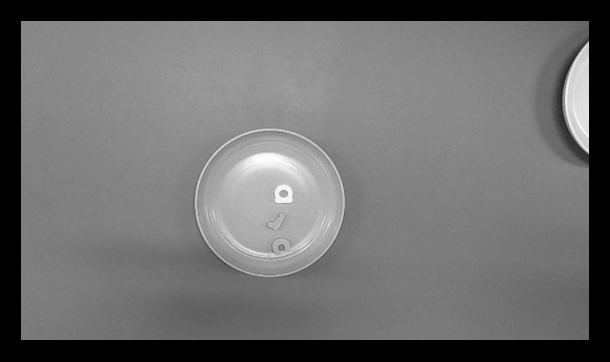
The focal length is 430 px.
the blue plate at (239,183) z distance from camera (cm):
57.4
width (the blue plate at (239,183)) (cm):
19.8
